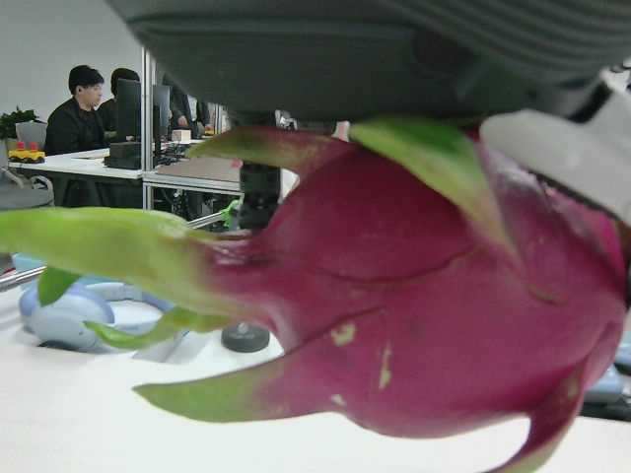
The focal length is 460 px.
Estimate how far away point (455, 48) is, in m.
0.07
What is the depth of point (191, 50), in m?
0.08
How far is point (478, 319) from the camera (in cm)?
10.0
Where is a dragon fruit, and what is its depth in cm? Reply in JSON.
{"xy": [439, 296], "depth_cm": 10.0}
